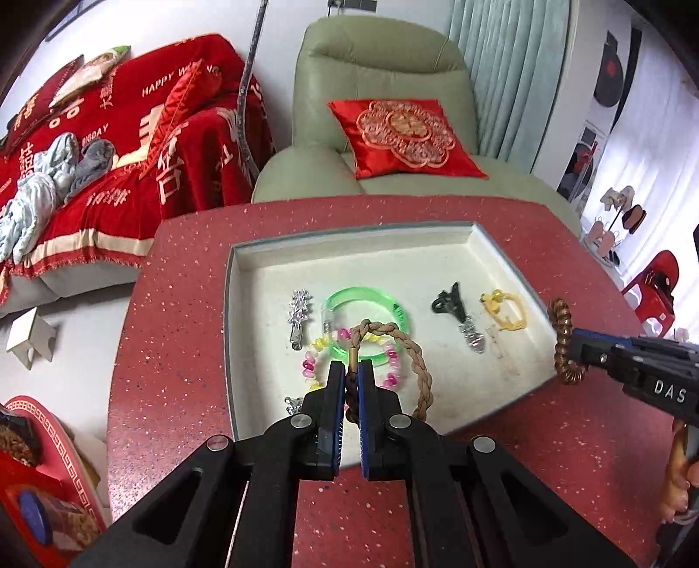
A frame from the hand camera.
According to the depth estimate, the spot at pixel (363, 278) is 27.3 centimetres from the camera.
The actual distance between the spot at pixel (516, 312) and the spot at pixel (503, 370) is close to 7.8 centimetres.
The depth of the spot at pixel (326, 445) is 7.1 centimetres.
